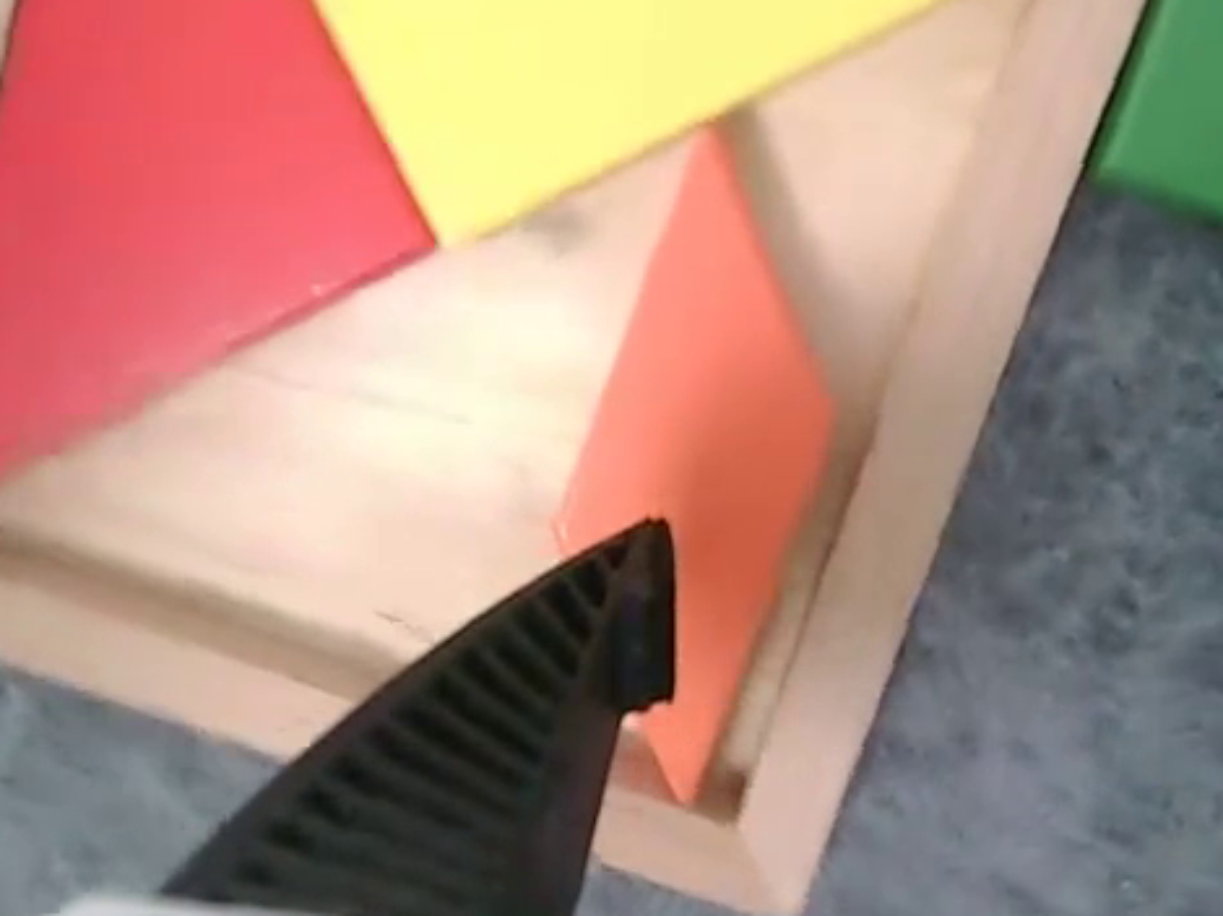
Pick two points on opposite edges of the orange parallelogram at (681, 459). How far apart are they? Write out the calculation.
True size: about 2.7 cm
Endpoints: (592, 427), (805, 505)
Size in the image = sqrt((805 - 592)^2 + (505 - 427)^2) = 227 px
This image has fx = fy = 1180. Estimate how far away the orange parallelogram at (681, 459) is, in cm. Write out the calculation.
Depth = focal length * true size / size in the image = 1180 * 2.7 / 227 = 14.0 cm
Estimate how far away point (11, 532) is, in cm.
14.8
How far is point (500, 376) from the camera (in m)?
0.142
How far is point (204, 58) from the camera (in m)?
0.133
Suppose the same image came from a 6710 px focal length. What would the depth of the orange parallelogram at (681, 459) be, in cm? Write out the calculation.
Depth = focal length * true size / size in the image = 6710 * 2.7 / 227 = 79.8 cm
